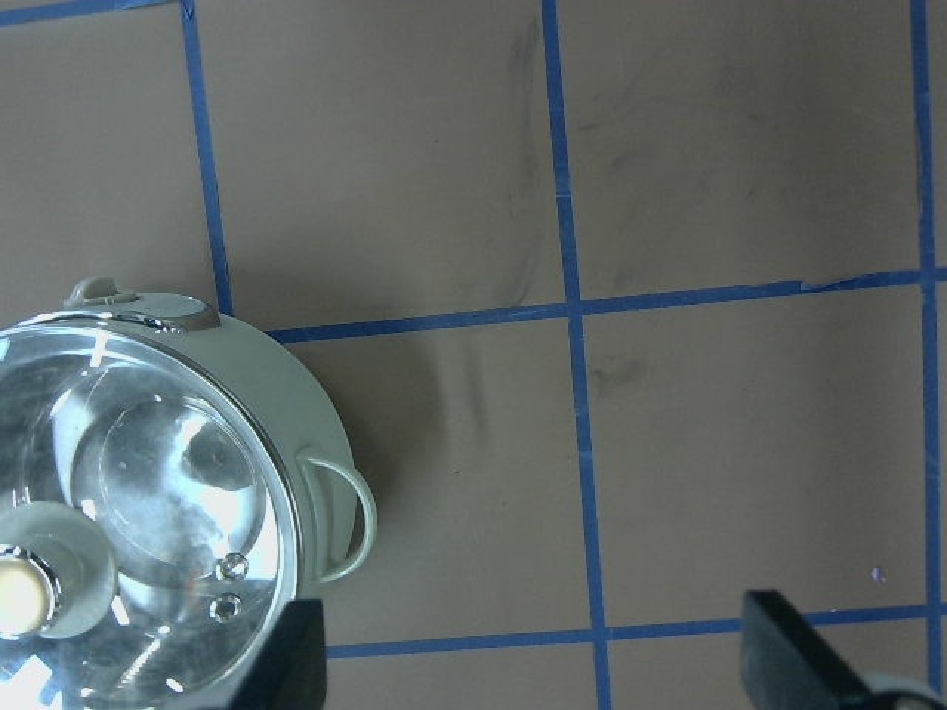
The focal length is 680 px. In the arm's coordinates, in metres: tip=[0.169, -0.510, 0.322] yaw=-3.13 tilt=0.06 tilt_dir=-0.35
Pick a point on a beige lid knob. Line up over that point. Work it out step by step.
Beige lid knob: at (27, 598)
Where the gripper would land: (523, 406)
Gap right in the image ≈ -0.222 m
Gap up in the image ≈ -0.056 m
Image right, in the arm's axes = (cos(yaw), sin(yaw)) = (cos(-3.13), sin(-3.13)) = (-1.000, -0.012)
Image up, in the arm's axes = (-sin(yaw), cos(yaw)) = (0.012, -1.000)
Move = gap right × image right + gap up × image up = -0.222 × (-1.000, -0.012) + (-0.056) × (0.012, -1.000) = (0.221, 0.059) m
Target = tip + move = (0.169, -0.510) + (0.221, 0.059) = (0.390, -0.451) m
Length of the move = √(0.221² + 0.059²) = 0.229 m
Lined up already (within 0.02 m)? 0.229 ≥ 0.02, so no
